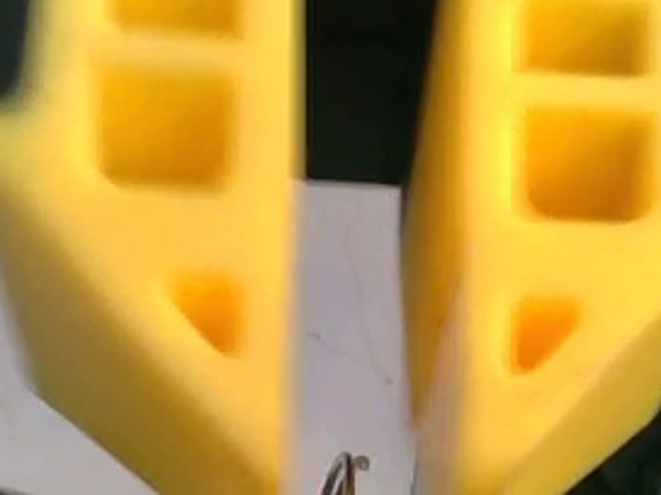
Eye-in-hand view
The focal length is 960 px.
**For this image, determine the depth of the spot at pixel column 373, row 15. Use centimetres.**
about 12.7 centimetres

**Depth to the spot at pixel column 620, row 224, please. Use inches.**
about 2.8 inches

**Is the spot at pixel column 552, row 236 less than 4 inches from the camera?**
yes

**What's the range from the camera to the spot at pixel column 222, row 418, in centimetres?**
about 6.3 centimetres

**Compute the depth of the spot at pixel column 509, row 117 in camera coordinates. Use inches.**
about 2.9 inches

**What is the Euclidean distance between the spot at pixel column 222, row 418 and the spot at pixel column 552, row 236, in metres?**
about 0.028 metres

